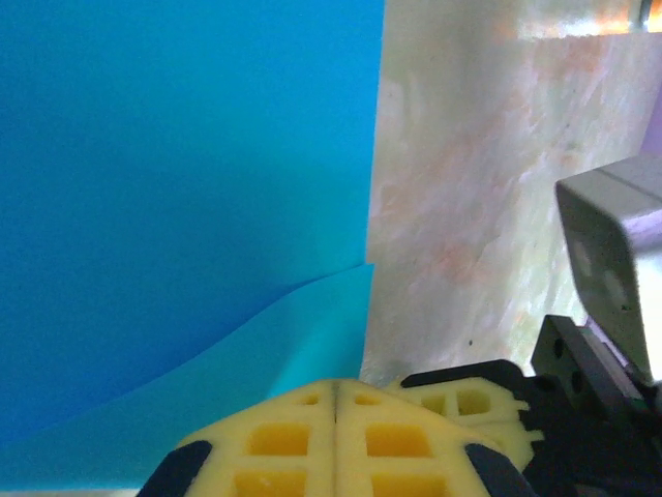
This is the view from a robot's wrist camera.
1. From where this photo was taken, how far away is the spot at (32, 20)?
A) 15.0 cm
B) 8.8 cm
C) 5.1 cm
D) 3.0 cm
C
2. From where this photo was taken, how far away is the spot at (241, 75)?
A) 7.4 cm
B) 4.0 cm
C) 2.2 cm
A
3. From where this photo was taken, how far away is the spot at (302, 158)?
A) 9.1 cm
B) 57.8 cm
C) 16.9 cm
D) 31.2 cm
A
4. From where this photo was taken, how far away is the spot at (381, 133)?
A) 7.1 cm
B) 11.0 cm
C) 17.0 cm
B
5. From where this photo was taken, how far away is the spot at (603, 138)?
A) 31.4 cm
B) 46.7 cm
A
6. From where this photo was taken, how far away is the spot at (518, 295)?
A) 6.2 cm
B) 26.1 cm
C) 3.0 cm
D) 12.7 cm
B
